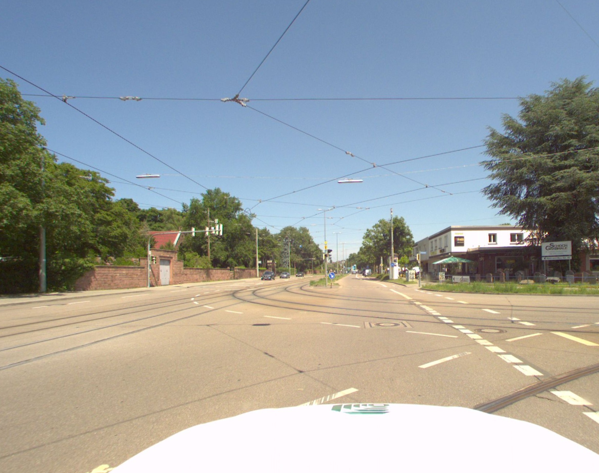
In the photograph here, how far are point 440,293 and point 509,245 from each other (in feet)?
84.2

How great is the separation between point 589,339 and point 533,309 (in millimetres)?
6342

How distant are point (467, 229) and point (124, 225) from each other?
39.0 meters

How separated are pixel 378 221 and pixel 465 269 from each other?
19879 millimetres

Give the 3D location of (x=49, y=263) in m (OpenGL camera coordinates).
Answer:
(-17.49, -2.09, -28.64)

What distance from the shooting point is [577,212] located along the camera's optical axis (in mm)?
26839

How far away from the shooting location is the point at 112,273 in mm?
33320

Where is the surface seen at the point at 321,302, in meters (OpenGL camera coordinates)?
(1.13, -3.11, -16.50)

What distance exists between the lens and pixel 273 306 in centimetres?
1554

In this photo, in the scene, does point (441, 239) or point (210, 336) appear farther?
point (441, 239)

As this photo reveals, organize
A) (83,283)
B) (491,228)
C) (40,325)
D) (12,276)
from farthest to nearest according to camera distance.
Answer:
(491,228) → (83,283) → (12,276) → (40,325)

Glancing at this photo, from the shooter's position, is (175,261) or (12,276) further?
(175,261)

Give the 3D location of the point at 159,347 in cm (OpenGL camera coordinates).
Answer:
(-261, -213, -714)

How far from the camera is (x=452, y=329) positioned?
806 centimetres

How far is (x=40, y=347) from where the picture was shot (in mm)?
7771

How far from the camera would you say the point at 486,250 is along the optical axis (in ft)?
124

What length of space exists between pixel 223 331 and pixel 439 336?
199 inches

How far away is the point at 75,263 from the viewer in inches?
1135

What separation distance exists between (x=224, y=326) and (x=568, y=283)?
87.2ft

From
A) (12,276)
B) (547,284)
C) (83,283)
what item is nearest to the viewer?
(547,284)

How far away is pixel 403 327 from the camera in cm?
856

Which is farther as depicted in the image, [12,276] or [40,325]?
[12,276]

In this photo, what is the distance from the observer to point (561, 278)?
25.8 metres
